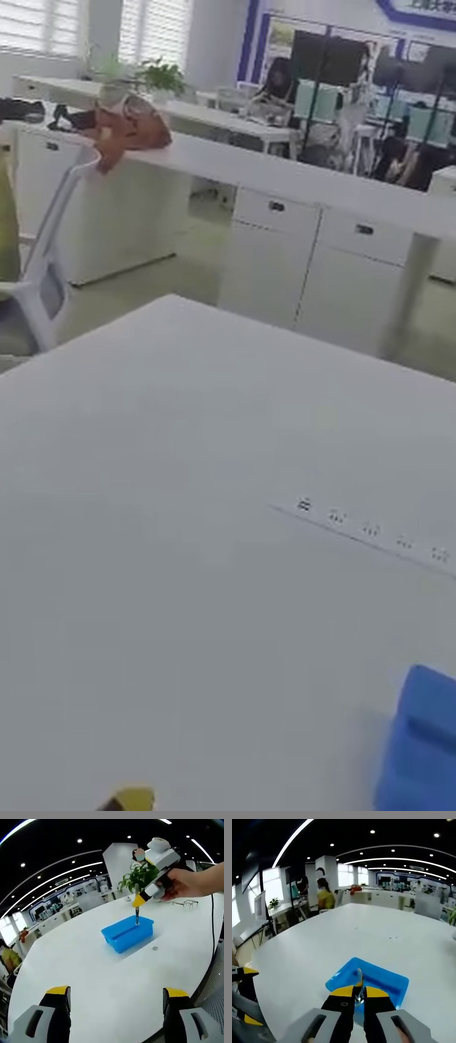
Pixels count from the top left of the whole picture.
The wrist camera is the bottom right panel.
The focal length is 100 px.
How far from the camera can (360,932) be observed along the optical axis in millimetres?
511

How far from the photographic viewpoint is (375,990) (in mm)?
83

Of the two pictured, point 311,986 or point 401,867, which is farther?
point 401,867

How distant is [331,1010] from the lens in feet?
0.173

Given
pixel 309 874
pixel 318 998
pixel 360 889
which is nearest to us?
pixel 318 998

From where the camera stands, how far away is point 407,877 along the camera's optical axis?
3.980 metres

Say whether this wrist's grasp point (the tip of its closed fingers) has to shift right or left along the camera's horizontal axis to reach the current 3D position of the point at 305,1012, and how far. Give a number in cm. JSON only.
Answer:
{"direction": "left", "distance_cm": 13.4}

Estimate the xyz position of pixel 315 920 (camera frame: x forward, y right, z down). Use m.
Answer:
(0.767, -0.227, -0.085)

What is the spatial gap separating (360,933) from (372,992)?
0.424 meters

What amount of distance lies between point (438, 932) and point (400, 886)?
4977 mm

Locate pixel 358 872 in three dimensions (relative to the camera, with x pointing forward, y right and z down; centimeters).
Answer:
(548.7, 79.8, -377.4)

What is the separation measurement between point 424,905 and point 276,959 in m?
1.718

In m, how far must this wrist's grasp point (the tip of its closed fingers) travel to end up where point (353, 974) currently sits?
0.170

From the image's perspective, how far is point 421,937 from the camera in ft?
1.333

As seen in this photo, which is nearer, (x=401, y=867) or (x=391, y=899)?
(x=391, y=899)

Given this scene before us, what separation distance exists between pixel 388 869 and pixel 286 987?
6.590m

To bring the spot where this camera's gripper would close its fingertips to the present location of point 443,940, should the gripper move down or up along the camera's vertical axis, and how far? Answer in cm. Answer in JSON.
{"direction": "up", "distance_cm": 2.7}

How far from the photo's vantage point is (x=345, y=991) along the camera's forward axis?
0.081 metres

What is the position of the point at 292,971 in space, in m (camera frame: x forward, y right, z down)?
(0.314, -0.200, 0.145)

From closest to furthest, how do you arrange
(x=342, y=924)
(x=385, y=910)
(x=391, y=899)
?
1. (x=342, y=924)
2. (x=385, y=910)
3. (x=391, y=899)

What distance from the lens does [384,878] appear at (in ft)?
15.149

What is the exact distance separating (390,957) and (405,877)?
5.691 metres

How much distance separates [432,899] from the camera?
3.148 feet

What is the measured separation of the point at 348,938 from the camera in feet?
1.549

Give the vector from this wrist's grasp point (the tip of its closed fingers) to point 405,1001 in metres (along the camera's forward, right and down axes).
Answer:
(0.048, 0.129, 0.110)

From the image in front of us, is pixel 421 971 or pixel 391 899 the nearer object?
pixel 421 971

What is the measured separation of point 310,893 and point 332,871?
4.656 feet
